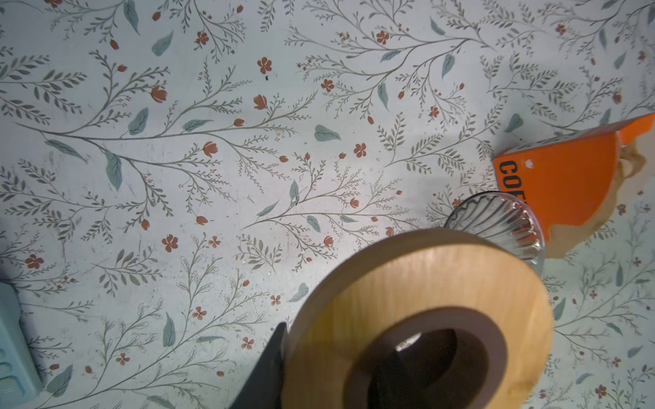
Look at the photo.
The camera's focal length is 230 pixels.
### Nearer to camera: the spot at x=550, y=316, or the spot at x=347, y=76?
the spot at x=550, y=316

### What is the depth value of the spot at x=421, y=16 in inches? Round it.
about 11 inches

### Depth to the spot at x=140, y=150, please. Give it in inches. Round it.
about 10 inches

